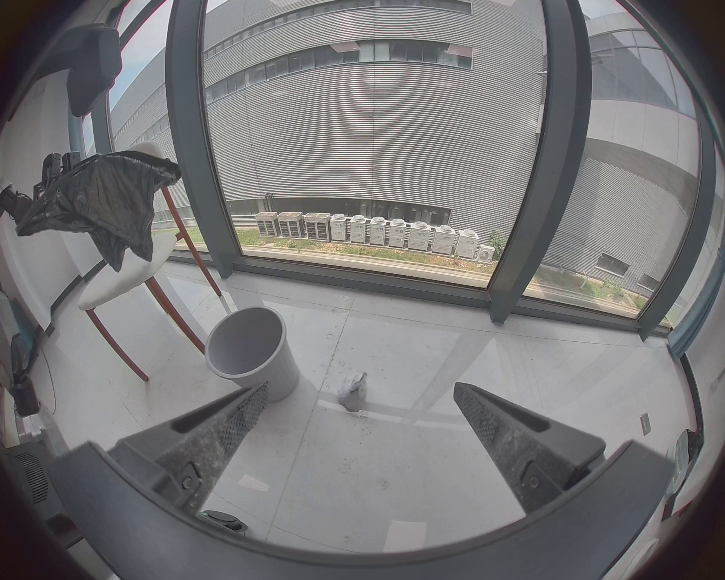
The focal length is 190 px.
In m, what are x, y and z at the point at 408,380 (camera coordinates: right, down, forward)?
(0.155, 0.299, 0.612)

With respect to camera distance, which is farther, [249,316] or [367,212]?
[367,212]

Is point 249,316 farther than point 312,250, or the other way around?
point 312,250

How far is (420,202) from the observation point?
71.1 cm

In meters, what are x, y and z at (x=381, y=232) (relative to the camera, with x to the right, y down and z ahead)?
(0.085, -0.254, 0.828)

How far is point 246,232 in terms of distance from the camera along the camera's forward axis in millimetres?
991

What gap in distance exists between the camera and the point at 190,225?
1021 millimetres

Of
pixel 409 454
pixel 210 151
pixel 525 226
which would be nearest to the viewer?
pixel 409 454

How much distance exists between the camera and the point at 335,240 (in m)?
0.904

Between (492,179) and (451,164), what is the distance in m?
0.165

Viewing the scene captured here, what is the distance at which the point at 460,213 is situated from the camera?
69.5cm

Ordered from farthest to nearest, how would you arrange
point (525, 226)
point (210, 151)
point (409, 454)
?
point (210, 151)
point (525, 226)
point (409, 454)

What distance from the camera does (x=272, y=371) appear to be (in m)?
0.428

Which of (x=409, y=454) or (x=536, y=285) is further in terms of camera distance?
(x=536, y=285)

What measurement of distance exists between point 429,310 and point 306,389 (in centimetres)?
59.7

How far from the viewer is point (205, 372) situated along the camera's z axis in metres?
0.593

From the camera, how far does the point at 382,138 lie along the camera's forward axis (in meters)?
0.593

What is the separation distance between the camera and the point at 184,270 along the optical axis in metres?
1.103

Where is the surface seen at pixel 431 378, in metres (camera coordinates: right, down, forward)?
(0.235, 0.297, 0.615)

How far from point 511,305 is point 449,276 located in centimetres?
31.0

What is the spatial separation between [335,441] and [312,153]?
997mm

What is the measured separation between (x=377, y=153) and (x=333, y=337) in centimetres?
70.9

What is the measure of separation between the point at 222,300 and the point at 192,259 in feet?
2.034
